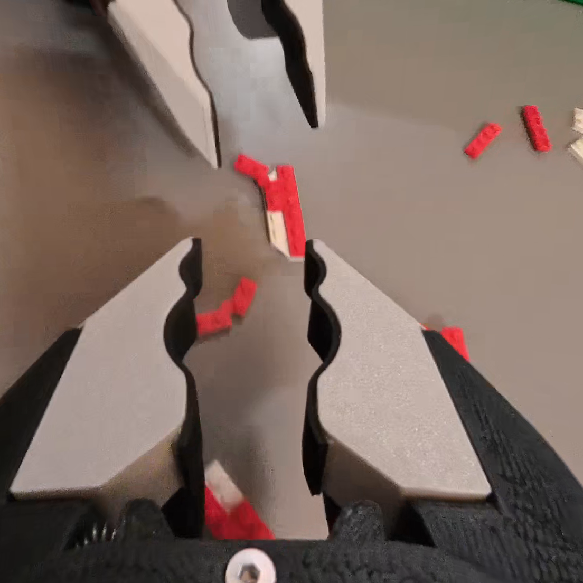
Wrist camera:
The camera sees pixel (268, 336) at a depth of 0.186 metres.
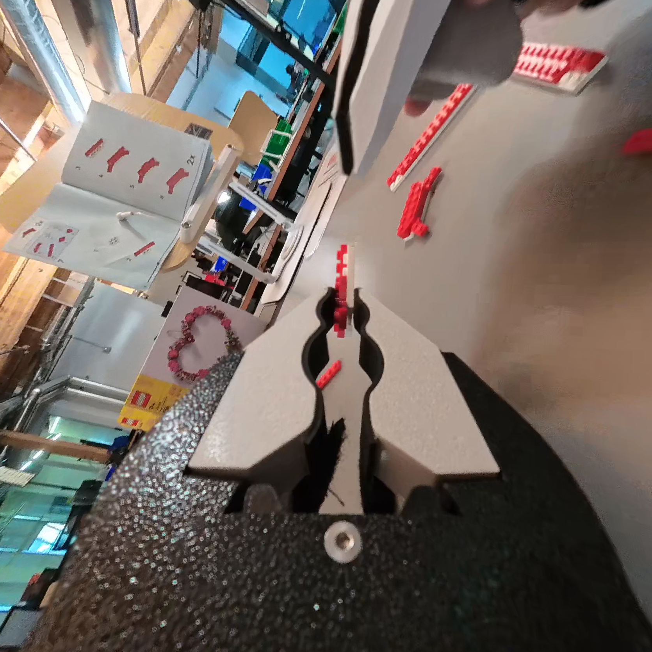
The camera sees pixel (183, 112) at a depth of 0.577 metres.
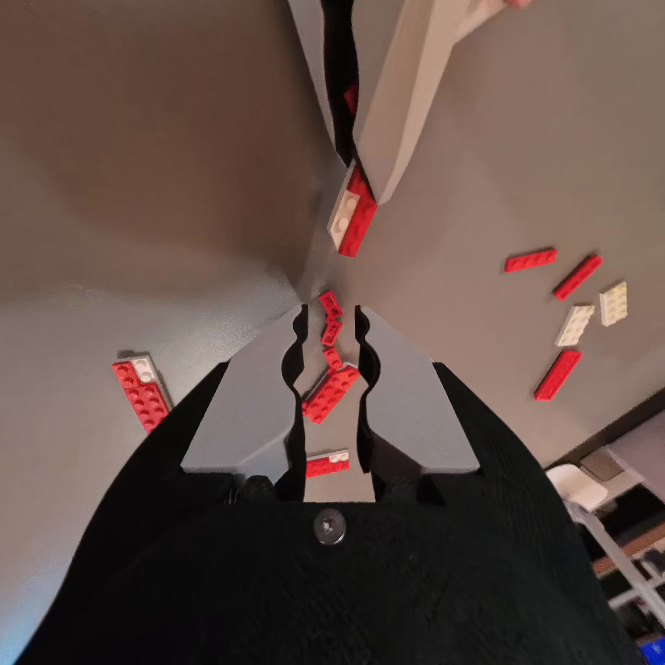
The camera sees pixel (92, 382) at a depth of 0.156 metres.
